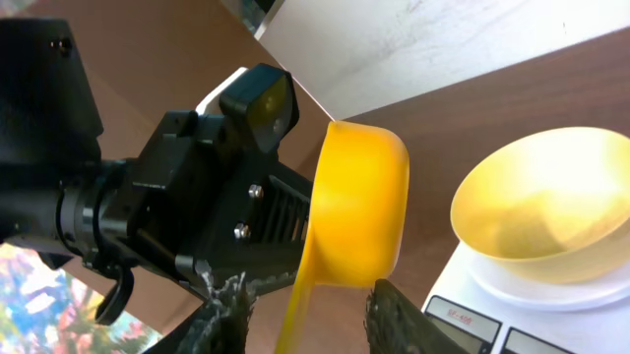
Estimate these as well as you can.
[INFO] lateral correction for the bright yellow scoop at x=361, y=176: right
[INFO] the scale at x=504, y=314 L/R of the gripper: right
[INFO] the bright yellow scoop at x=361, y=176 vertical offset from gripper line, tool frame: up: 0.029 meters
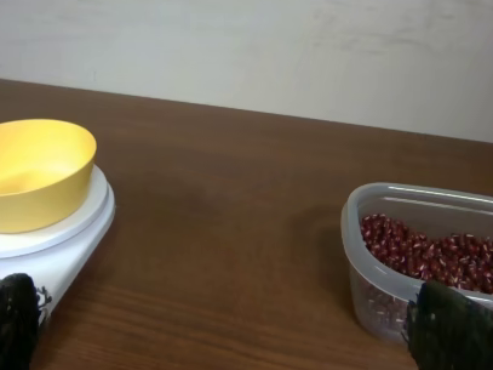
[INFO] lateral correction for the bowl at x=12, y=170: left
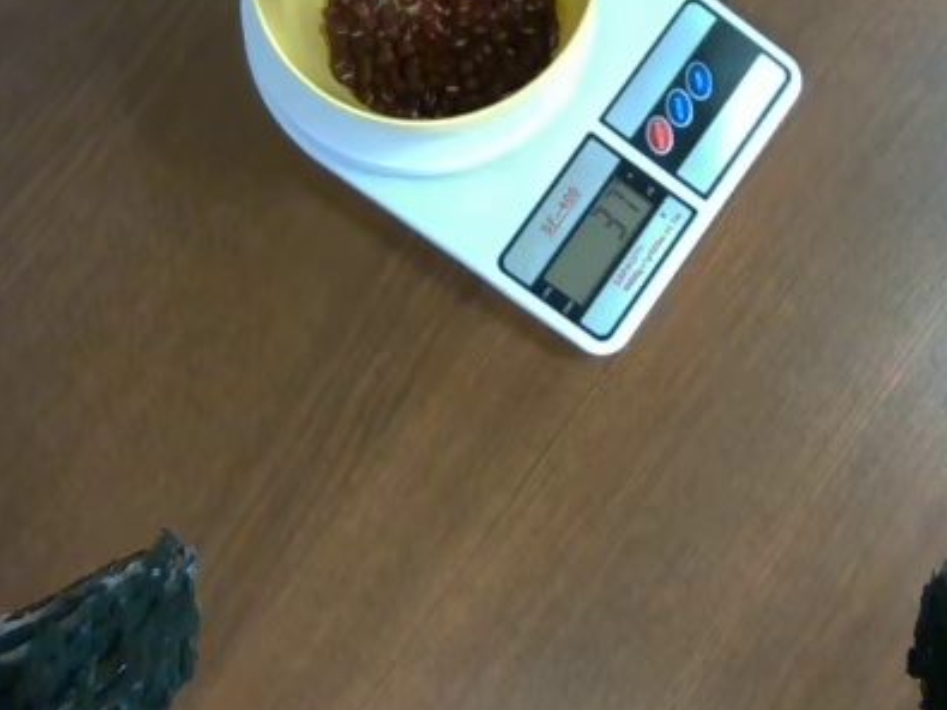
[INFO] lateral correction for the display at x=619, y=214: right
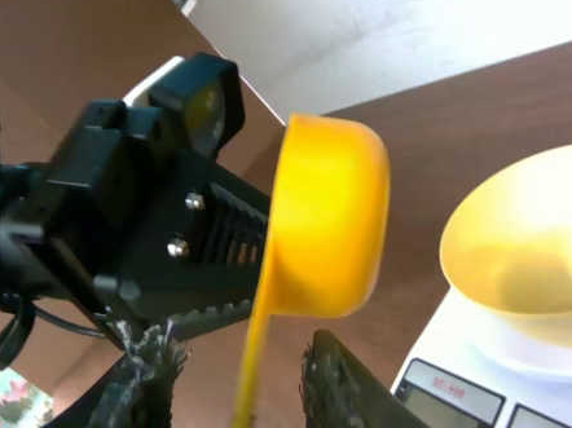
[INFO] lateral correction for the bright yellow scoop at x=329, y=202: right
